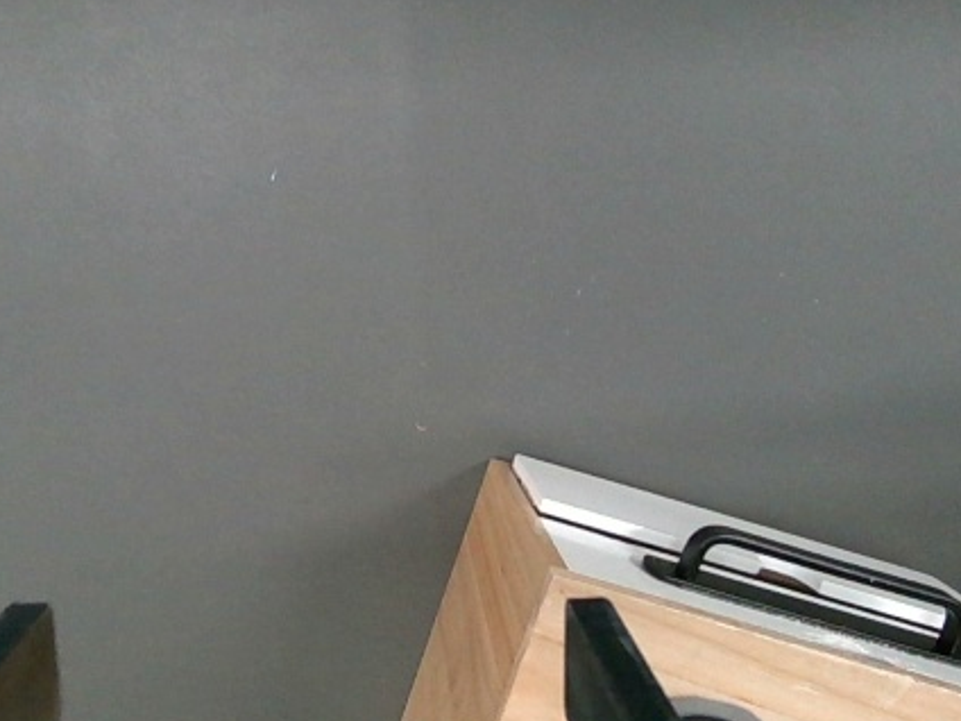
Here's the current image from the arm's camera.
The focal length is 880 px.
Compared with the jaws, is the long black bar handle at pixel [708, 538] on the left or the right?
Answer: right
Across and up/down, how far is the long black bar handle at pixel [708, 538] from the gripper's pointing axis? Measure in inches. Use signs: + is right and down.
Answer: (8, 3)
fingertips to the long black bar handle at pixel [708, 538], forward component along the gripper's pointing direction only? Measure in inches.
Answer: 12
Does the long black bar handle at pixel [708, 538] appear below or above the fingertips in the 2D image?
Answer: above
